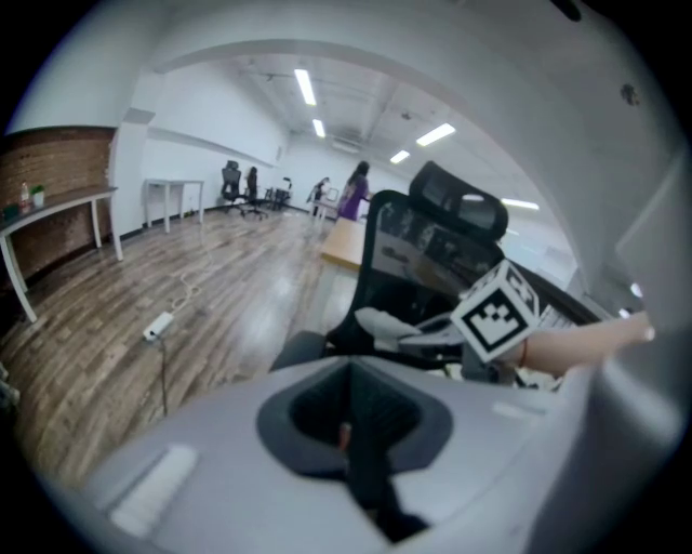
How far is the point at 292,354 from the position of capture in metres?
0.299

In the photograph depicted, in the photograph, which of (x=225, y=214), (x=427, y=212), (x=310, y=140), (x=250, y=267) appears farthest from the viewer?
(x=310, y=140)

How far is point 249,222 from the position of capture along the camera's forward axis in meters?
2.905

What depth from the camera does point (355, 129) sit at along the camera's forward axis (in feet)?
12.622

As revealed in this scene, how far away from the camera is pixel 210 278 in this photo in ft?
4.020

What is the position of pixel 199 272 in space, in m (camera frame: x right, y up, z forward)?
(-1.413, 0.059, 1.235)

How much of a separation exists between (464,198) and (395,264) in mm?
317

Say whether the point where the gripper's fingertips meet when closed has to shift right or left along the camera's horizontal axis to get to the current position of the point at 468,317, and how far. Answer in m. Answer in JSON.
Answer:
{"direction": "right", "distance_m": 0.117}

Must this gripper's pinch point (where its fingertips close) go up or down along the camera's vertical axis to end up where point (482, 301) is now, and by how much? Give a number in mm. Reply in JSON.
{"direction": "up", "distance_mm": 31}

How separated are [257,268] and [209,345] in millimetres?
1022

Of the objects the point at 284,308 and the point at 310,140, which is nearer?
the point at 284,308

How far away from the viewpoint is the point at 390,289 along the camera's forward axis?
1.573ft

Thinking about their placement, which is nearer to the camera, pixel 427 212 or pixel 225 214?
pixel 427 212

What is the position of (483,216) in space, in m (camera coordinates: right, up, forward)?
(0.439, 0.198, 0.414)

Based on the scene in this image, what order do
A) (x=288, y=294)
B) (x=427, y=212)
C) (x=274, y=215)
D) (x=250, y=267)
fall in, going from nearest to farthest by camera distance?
(x=427, y=212)
(x=288, y=294)
(x=250, y=267)
(x=274, y=215)

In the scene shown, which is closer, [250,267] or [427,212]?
[427,212]

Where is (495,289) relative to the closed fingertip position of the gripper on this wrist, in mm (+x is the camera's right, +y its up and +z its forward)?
(133, 43, 13)

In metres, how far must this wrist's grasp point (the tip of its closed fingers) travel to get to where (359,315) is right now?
0.209

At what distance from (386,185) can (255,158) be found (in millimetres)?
4192

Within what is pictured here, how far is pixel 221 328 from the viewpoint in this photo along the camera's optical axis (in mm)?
888

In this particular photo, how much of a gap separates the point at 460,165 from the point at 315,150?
4.599 m

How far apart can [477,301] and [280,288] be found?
1552mm

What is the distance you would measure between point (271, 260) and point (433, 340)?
2.023 meters

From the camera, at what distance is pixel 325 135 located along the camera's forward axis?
442.4 cm

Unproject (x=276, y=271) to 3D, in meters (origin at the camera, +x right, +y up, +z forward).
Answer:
(-0.790, 0.080, 1.715)

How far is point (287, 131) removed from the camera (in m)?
4.143

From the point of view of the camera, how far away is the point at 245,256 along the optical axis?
1.762 meters
